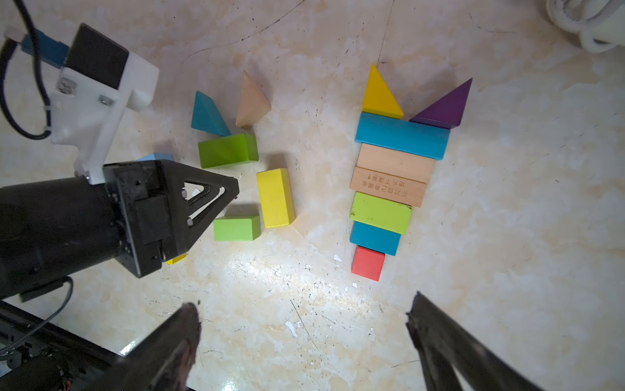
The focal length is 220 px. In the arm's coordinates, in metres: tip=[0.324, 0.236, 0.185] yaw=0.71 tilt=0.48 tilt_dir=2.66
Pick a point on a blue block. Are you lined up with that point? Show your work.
Blue block: at (374, 238)
Spot straight below the gripper: (333, 232)
Gap right in the picture ≈ 0.046 m
Gap up in the picture ≈ -0.001 m
Picture right, in the arm's axes = (cos(yaw), sin(yaw)) = (cos(0.71), sin(0.71)) = (0.758, 0.652)
Picture up, in the arm's axes = (-sin(yaw), cos(yaw)) = (-0.652, 0.758)
Move = gap right × picture right + gap up × picture up = 0.046 × (0.758, 0.652) + (-0.001) × (-0.652, 0.758) = (0.036, 0.029) m
New position = tip + move = (0.324, 0.236) + (0.036, 0.029) = (0.360, 0.265) m
Length of the move = √(0.036² + 0.029²) = 0.046 m
Lined up (within 0.02 m)? 0.046 ≥ 0.02, so no
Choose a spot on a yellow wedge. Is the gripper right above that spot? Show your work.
Yellow wedge: at (380, 97)
Spot straight below the gripper: (333, 232)
Gap right in the picture ≈ 0.047 m
Gap up in the picture ≈ 0.134 m
Picture right, in the arm's axes = (cos(yaw), sin(yaw)) = (cos(0.71), sin(0.71)) = (0.758, 0.652)
Picture up, in the arm's axes = (-sin(yaw), cos(yaw)) = (-0.652, 0.758)
Move = gap right × picture right + gap up × picture up = 0.047 × (0.758, 0.652) + 0.134 × (-0.652, 0.758) = (-0.052, 0.132) m
New position = tip + move = (0.324, 0.236) + (-0.052, 0.132) = (0.272, 0.368) m
Length of the move = √((-0.052)² + 0.132²) = 0.142 m
Lined up (within 0.02 m)? 0.142 ≥ 0.02, so no
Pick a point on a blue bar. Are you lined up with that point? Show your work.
Blue bar: at (403, 136)
Spot straight below the gripper: (333, 232)
Gap right in the picture ≈ 0.072 m
Gap up in the picture ≈ 0.100 m
Picture right, in the arm's axes = (cos(yaw), sin(yaw)) = (cos(0.71), sin(0.71)) = (0.758, 0.652)
Picture up, in the arm's axes = (-sin(yaw), cos(yaw)) = (-0.652, 0.758)
Move = gap right × picture right + gap up × picture up = 0.072 × (0.758, 0.652) + 0.100 × (-0.652, 0.758) = (-0.011, 0.123) m
New position = tip + move = (0.324, 0.236) + (-0.011, 0.123) = (0.313, 0.359) m
Length of the move = √((-0.011)² + 0.123²) = 0.123 m
Lined up (within 0.02 m)? 0.123 ≥ 0.02, so no
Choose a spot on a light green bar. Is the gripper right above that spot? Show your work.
Light green bar: at (380, 213)
Spot straight below the gripper: (333, 232)
Gap right in the picture ≈ 0.051 m
Gap up in the picture ≈ 0.024 m
Picture right, in the arm's axes = (cos(yaw), sin(yaw)) = (cos(0.71), sin(0.71)) = (0.758, 0.652)
Picture up, in the arm's axes = (-sin(yaw), cos(yaw)) = (-0.652, 0.758)
Move = gap right × picture right + gap up × picture up = 0.051 × (0.758, 0.652) + 0.024 × (-0.652, 0.758) = (0.023, 0.051) m
New position = tip + move = (0.324, 0.236) + (0.023, 0.051) = (0.347, 0.287) m
Length of the move = √(0.023² + 0.051²) = 0.056 m
Lined up (within 0.02 m)? 0.056 ≥ 0.02, so no
